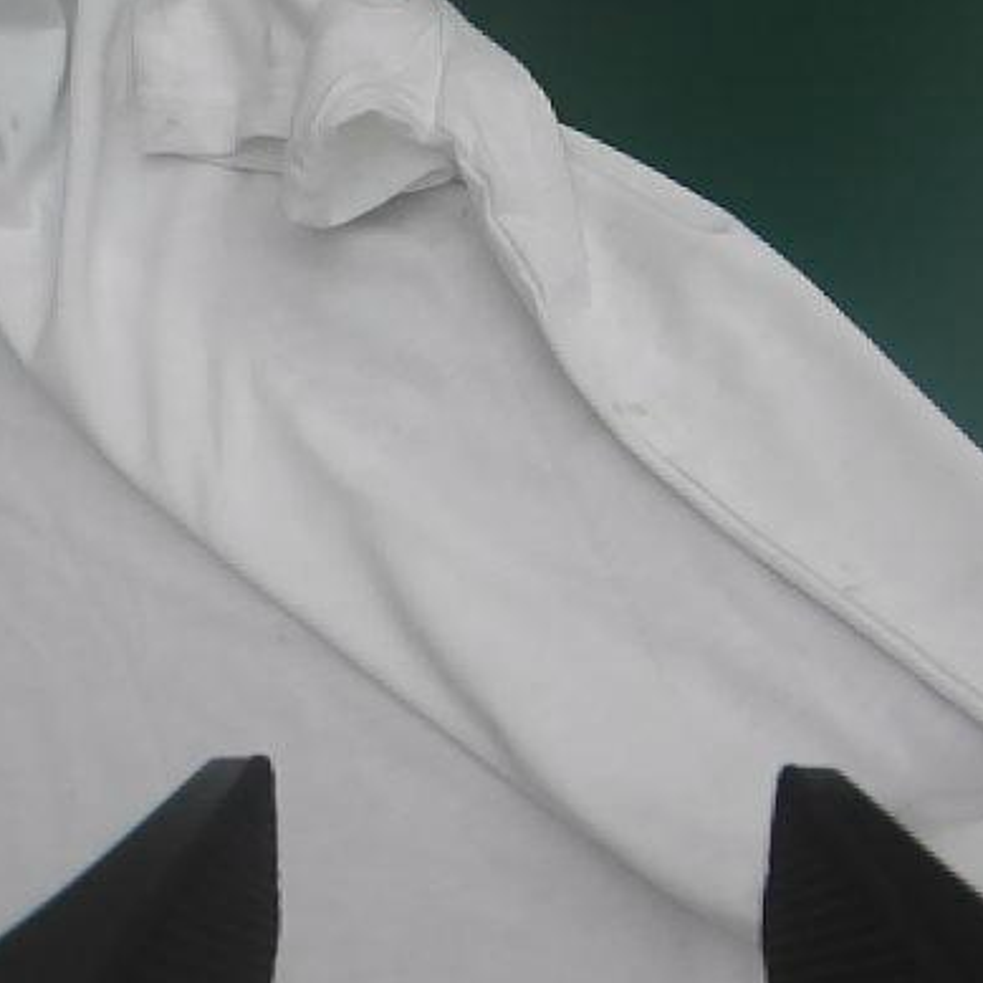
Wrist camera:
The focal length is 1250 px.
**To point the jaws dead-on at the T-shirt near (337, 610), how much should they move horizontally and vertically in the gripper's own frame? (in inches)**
Aligning the claw with the T-shirt near (337, 610) in gripper coordinates takes 2.0 inches to the left and 2.9 inches down.

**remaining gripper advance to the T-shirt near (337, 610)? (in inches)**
Along the tool axis, the T-shirt near (337, 610) sits beyond the tool tip by 8.6 inches.

